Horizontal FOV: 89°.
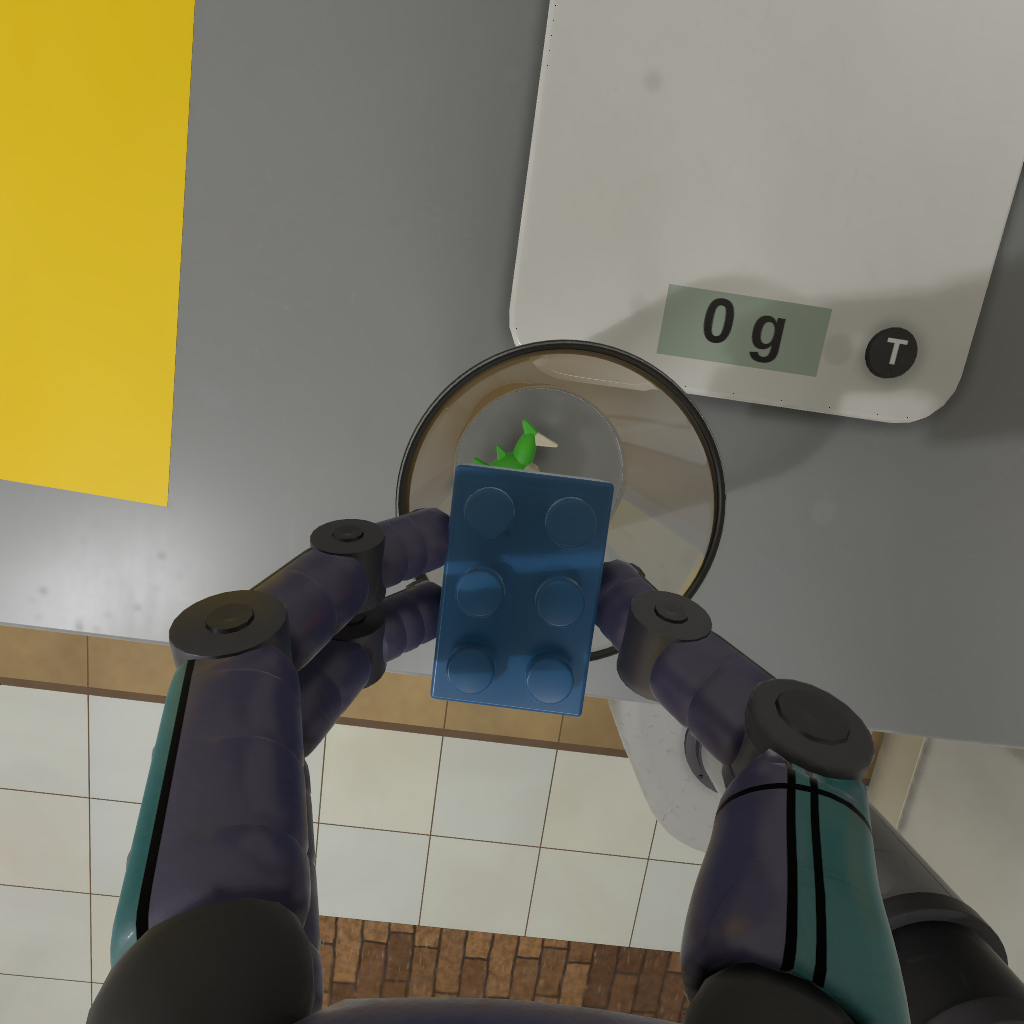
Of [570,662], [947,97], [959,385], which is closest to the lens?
[570,662]

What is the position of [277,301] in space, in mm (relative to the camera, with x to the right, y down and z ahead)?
(-91, -81, 202)

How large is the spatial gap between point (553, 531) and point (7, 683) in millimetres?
1439

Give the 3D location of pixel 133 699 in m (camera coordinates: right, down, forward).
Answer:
(-0.764, 0.378, 1.054)

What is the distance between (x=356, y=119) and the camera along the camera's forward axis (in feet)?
0.626

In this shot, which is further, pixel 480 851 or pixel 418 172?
pixel 480 851

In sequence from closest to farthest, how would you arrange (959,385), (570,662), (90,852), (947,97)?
(570,662), (947,97), (959,385), (90,852)

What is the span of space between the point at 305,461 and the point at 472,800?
109.4 centimetres

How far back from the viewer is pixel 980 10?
17.1 cm

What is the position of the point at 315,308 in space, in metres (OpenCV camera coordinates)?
(-0.076, -0.079, 0.203)

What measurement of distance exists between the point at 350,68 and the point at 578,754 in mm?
1138

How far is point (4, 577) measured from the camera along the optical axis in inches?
8.71

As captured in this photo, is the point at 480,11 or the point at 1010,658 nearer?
the point at 480,11

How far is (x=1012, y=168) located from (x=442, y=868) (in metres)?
1.350

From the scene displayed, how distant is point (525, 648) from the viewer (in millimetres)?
87

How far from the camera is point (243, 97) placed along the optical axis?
18.9 centimetres

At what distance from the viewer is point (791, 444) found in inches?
8.47

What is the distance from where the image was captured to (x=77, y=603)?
22.4 cm

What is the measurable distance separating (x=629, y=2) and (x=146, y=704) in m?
1.302

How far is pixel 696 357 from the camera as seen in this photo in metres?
0.190

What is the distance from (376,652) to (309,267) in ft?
0.570

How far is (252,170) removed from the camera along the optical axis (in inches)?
7.62

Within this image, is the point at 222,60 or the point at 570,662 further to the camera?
the point at 222,60
